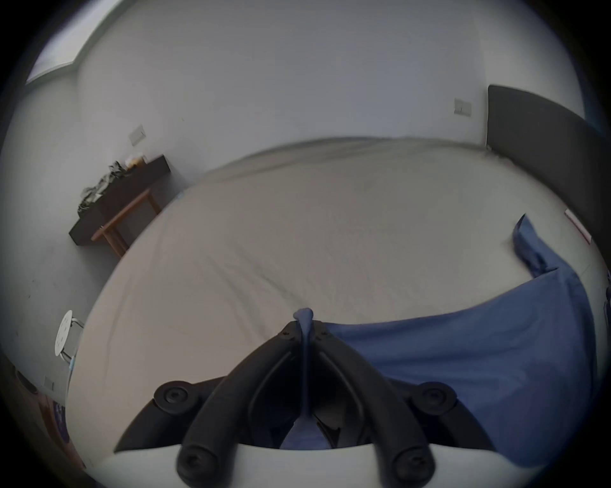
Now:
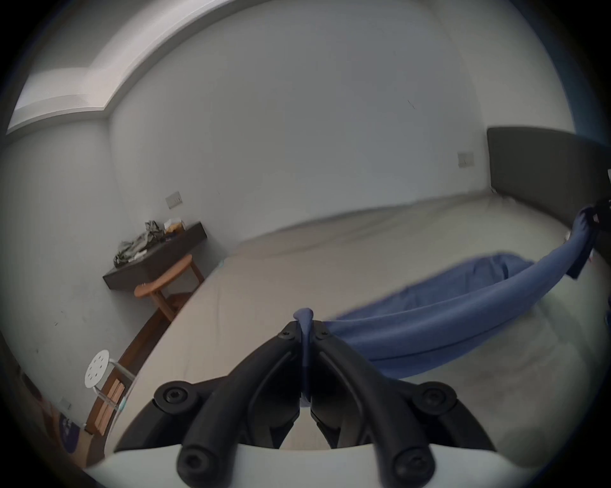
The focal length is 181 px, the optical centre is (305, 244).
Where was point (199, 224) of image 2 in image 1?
[161, 157]
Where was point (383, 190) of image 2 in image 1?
[367, 119]
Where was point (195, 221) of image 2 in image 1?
[158, 154]
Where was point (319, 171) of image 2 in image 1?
[295, 93]
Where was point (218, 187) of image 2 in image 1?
[182, 115]
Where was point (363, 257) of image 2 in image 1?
[337, 172]
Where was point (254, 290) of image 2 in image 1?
[203, 210]
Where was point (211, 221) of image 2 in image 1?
[175, 153]
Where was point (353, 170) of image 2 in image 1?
[334, 94]
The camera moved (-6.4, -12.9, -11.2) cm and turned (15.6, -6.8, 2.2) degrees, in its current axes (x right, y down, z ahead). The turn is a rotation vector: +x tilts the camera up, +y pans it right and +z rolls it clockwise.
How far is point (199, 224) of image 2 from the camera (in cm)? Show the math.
In image 1: (161, 157)
Lens distortion: too large to triangulate
Depth by eye: about 121.5 cm
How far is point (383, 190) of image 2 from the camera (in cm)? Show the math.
In image 1: (367, 119)
Lens distortion: too large to triangulate
Depth by eye: about 103.5 cm
